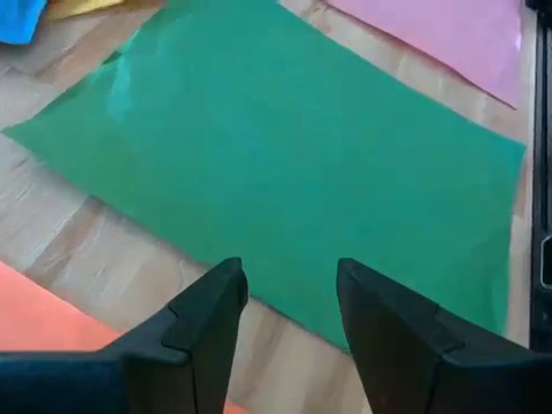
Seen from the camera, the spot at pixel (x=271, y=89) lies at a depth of 275 mm.
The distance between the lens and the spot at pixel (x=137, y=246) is 191 mm.
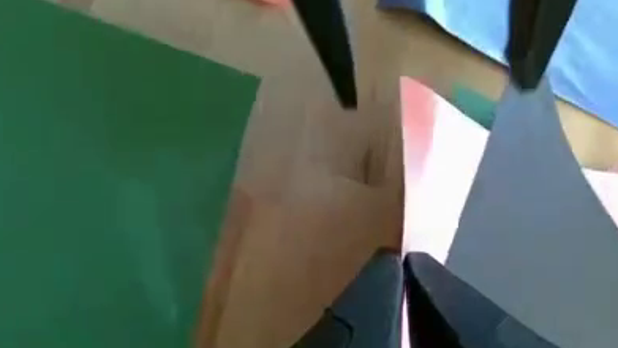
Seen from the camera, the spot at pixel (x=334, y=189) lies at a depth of 217 mm.
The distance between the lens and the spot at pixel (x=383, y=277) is 87 mm.
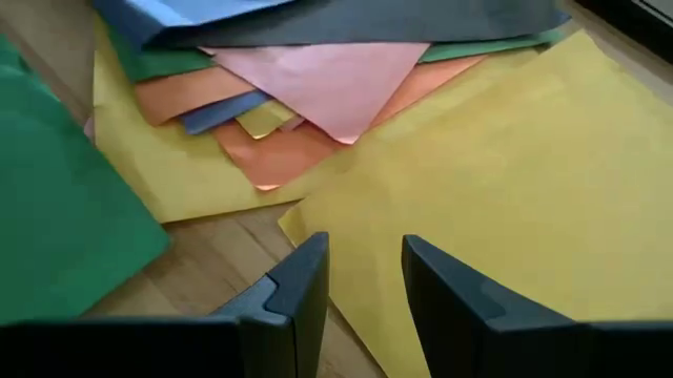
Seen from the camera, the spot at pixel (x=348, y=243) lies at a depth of 167 mm.
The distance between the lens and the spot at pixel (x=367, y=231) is 172 mm.
